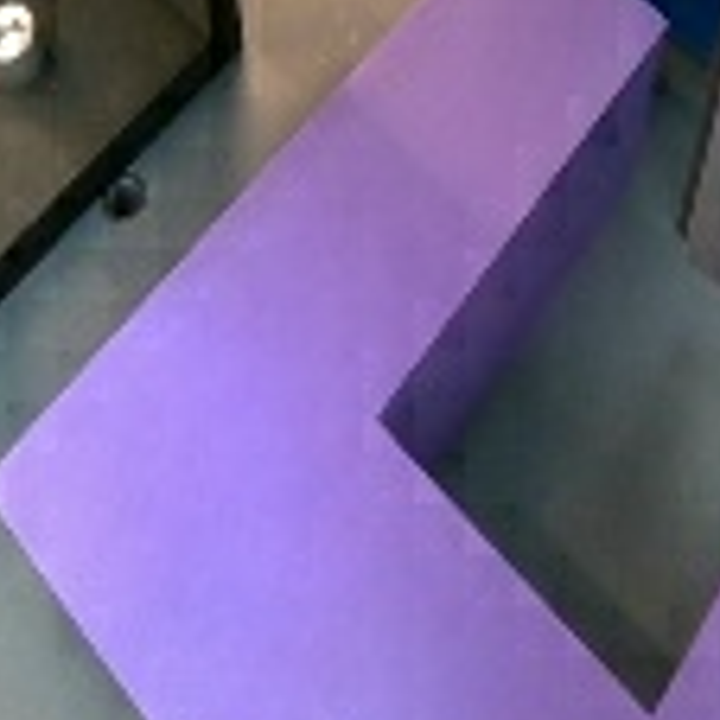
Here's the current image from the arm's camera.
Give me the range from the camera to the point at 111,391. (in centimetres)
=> Roughly 12.3cm
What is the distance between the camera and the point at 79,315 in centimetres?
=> Roughly 16.3cm
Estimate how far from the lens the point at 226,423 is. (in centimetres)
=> Roughly 12.1cm
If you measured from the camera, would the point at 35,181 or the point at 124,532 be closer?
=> The point at 124,532
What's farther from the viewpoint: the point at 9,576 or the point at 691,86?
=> The point at 691,86
